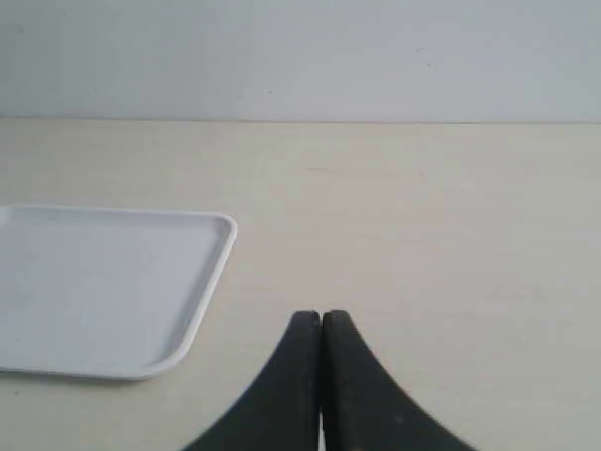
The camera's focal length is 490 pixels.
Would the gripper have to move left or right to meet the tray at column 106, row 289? Easy: left.
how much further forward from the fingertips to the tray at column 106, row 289 It's 9.8in.
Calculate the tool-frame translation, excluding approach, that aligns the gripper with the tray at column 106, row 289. Go 6.6in to the left and 4.9in down.
